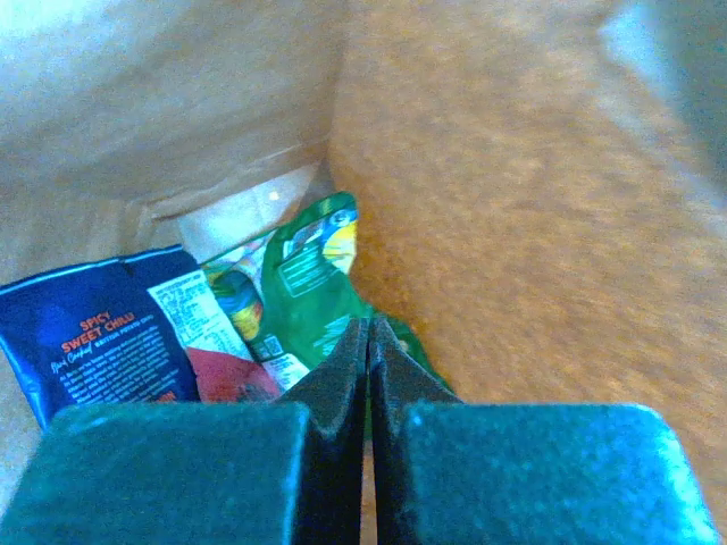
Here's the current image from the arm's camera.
Operator: how far the spot at x=148, y=338 from the spot at x=3, y=219
Measure in cm.
Robot: 7.8 cm
Operator: The spot at x=148, y=338 vs the spot at x=3, y=219: is the first one farther from the camera? Answer yes or no.
Robot: yes
Operator: How far away does the spot at x=169, y=348 sit from the point where this was shot? Measure in cm.
Robot: 22.4 cm
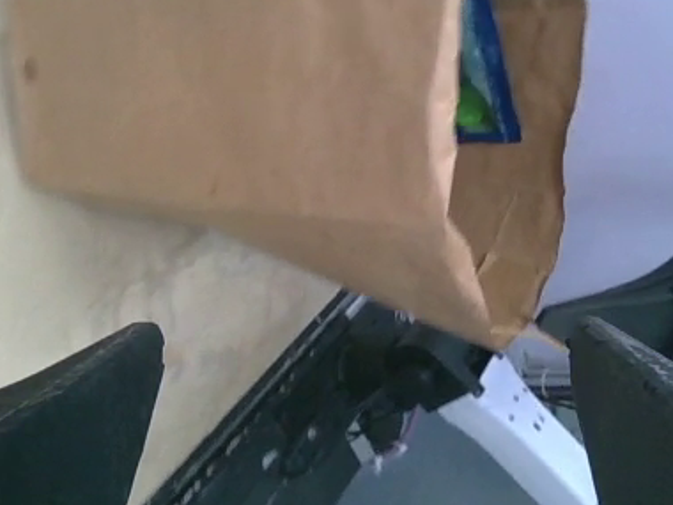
Operator: how far the spot at x=179, y=206 from the spot at x=335, y=158
Measure in cm.
Robot: 11.8 cm
Operator: The spot at x=278, y=316 vs the spot at x=179, y=206: is the first one farther from the camera? Answer yes or no.
Robot: yes
Operator: How far away does the spot at x=335, y=158 sit from the point where this was shot? Measure in cm.
Robot: 30.1 cm
